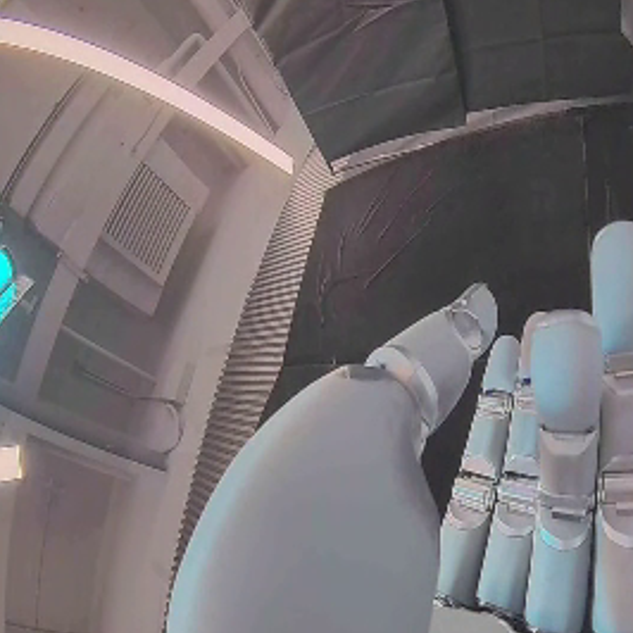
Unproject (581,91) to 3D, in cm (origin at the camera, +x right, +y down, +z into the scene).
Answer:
(80.5, -68.5, 78.1)

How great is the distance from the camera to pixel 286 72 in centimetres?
125.3

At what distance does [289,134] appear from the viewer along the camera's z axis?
2.570m

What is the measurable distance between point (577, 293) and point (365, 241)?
2.474 feet

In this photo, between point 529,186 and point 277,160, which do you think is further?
point 277,160

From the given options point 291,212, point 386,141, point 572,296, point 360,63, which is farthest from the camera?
point 291,212

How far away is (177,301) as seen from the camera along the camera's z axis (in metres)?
2.101

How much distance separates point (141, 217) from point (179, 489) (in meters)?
1.327

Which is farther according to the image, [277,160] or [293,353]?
[277,160]

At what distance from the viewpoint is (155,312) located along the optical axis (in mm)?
2021

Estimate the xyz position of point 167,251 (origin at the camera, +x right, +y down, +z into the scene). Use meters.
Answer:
(-0.962, -0.364, 2.065)

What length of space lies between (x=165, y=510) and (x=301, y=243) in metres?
1.176

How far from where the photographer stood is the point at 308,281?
133.8cm

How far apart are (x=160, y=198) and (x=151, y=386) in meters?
0.935

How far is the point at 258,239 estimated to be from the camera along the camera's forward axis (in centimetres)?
187.1

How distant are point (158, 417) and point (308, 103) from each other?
57.87 inches

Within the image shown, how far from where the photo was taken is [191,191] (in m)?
2.205

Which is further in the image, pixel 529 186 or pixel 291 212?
pixel 291 212

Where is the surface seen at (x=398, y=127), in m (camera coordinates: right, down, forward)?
(0.299, -0.642, 1.272)

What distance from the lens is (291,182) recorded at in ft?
6.510

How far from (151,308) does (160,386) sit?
1.346 feet

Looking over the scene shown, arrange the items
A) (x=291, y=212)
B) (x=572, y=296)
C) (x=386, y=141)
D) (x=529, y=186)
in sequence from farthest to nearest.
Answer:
(x=291, y=212)
(x=386, y=141)
(x=529, y=186)
(x=572, y=296)

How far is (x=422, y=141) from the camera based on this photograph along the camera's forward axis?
1.259m
